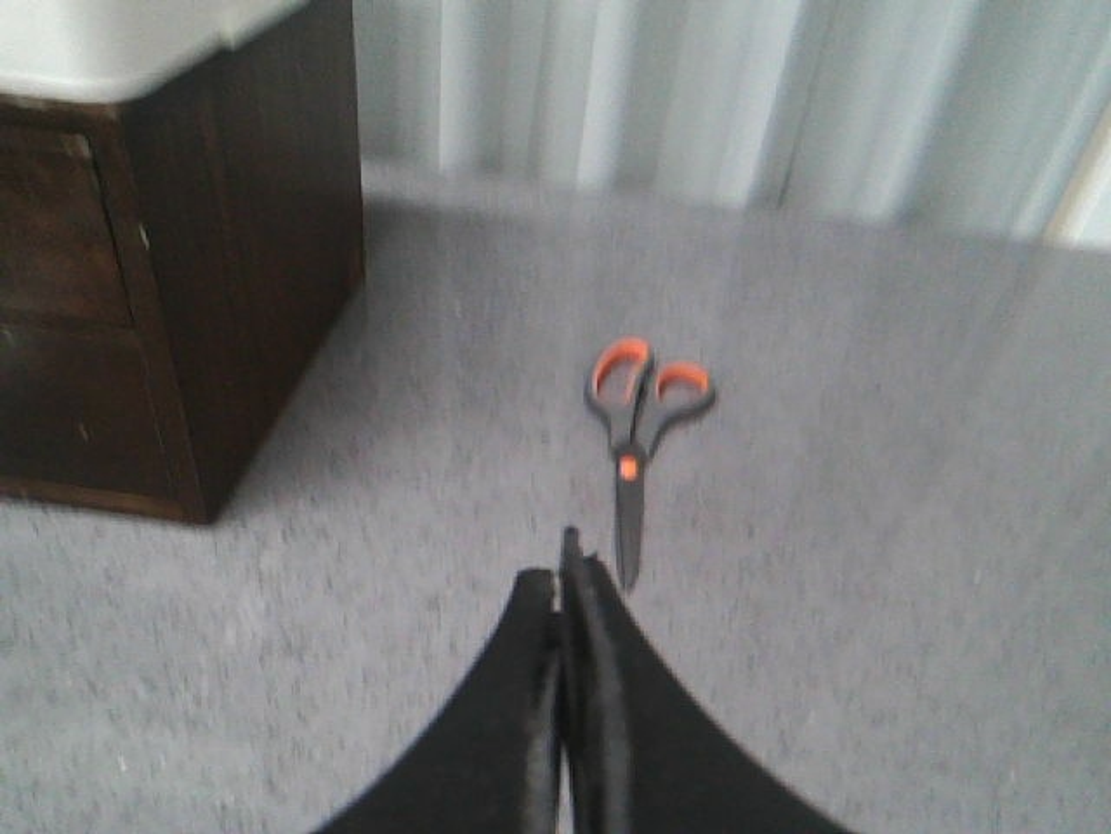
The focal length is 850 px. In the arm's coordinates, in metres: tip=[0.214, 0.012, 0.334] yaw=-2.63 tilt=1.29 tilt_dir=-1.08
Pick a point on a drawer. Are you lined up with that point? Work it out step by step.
Drawer: pixel (59, 268)
Spot straight below the gripper: below the image
Error right in the image: about -0.181 m
Error up in the image: about 0.209 m
Image right, in the arm's axes = (cos(yaw), sin(yaw)) = (cos(-2.63), sin(-2.63)) = (-0.872, -0.490)
Image up, in the arm's axes = (-sin(yaw), cos(yaw)) = (0.490, -0.872)
Move = error right * image right + error up * image up = -0.181 * (-0.872, -0.490) + 0.209 * (0.490, -0.872) = (0.260, -0.094) m
Goal = tip + move = (0.214, 0.012) + (0.260, -0.094) = (0.474, -0.082) m
Length of the move = sqrt(0.260^2 + (-0.094)^2) = 0.276 m
Lined up (within 0.02 m)? 0.276 >= 0.02, so no
